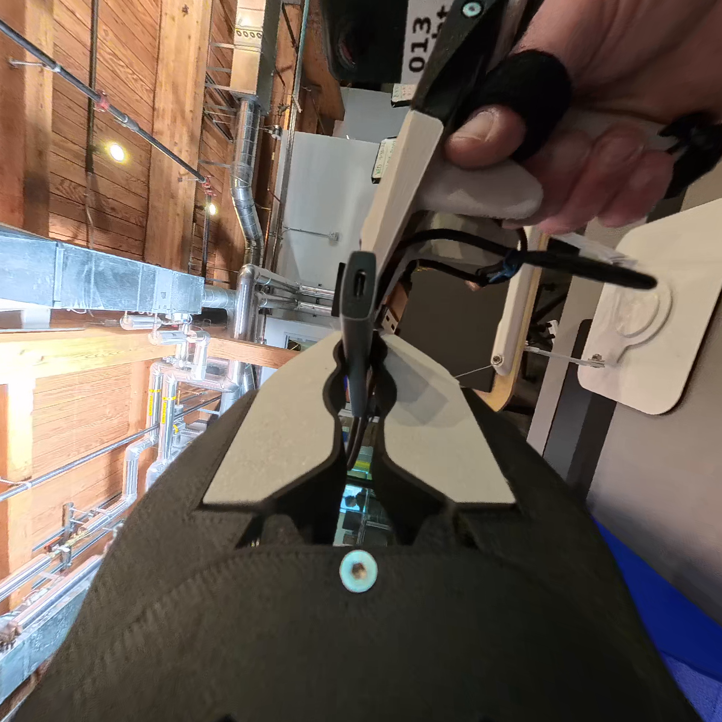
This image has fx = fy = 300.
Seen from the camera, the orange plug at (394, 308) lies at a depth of 14 cm.
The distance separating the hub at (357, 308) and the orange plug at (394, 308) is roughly 6 cm.
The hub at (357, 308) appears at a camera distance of 8 cm.
